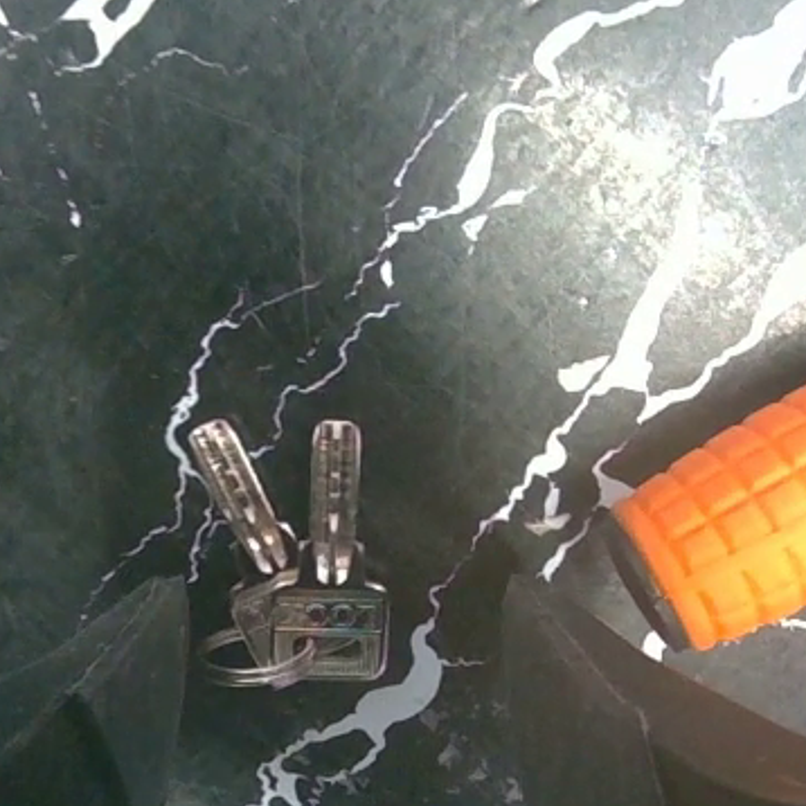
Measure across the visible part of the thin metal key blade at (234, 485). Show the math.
True size: about 2.6 cm
Edge pixels: (204, 424), (277, 571)
Size in the image = sqrt((277 - 204)^2 + (571 - 424)^2) = 164 px
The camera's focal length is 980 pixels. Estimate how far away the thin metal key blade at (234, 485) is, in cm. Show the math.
Depth = focal length * true size / size in the image = 980 * 2.6 / 164 = 15.5 cm
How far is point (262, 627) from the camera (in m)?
0.154
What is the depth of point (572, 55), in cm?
13.1
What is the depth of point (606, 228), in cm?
13.7
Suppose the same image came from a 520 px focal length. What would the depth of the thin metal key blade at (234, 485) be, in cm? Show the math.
Depth = focal length * true size / size in the image = 520 * 2.6 / 164 = 8.2 cm
